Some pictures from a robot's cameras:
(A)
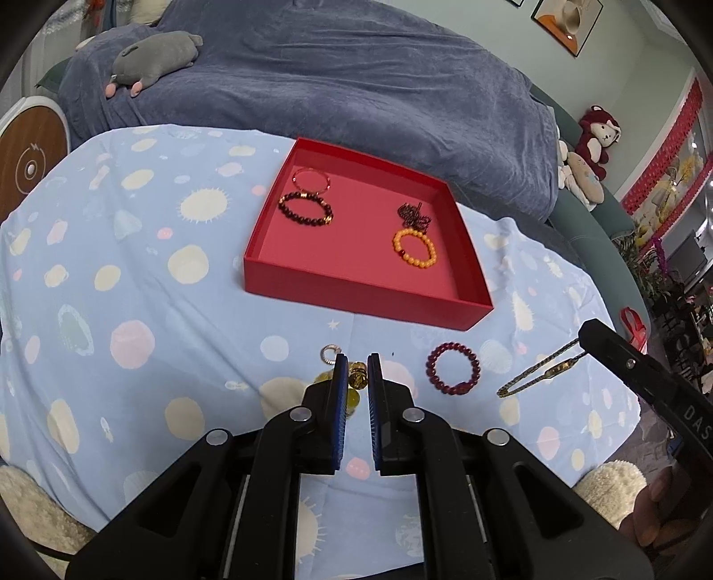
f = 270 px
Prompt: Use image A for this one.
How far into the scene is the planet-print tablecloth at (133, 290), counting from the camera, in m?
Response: 0.194 m

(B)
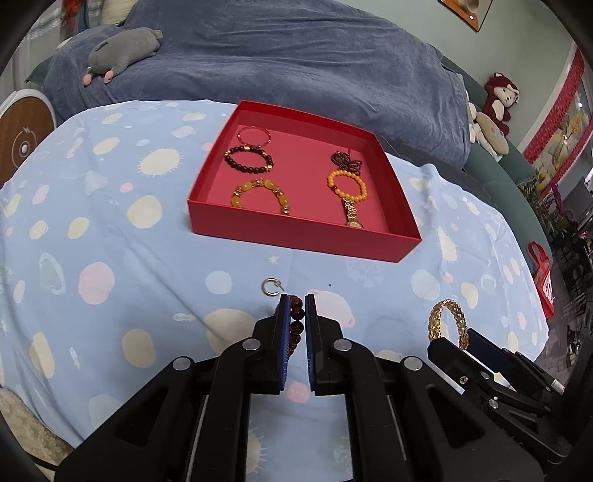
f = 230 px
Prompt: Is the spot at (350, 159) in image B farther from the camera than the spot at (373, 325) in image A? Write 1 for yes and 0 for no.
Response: 1

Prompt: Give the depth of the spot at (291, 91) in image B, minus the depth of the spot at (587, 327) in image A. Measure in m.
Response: 0.610 m

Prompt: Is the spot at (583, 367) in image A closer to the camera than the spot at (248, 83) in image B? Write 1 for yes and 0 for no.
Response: 1

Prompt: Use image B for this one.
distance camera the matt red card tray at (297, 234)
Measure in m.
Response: 0.213 m

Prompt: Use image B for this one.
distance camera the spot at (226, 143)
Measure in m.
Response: 0.286 m

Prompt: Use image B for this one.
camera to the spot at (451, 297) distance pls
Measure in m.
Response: 0.252 m

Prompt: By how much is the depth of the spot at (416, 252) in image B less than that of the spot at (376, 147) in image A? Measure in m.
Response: 0.544 m

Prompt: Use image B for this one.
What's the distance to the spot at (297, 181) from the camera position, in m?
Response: 0.297 m

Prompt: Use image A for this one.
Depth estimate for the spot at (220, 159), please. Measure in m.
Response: 0.340 m

